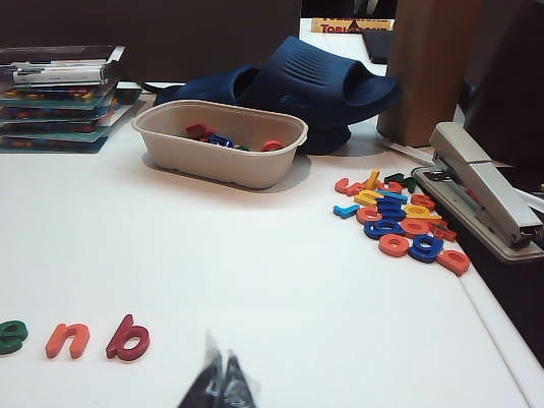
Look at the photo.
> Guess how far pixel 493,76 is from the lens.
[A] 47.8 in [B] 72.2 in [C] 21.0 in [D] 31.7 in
C
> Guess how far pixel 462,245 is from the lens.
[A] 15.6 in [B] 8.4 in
A
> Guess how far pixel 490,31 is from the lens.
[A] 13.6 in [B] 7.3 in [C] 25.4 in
C
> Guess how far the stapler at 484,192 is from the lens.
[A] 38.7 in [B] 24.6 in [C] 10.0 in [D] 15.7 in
D
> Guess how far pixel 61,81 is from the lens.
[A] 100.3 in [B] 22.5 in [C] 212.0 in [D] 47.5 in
B
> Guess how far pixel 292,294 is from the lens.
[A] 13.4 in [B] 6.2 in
A
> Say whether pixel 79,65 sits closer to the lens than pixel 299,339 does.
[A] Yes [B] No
B
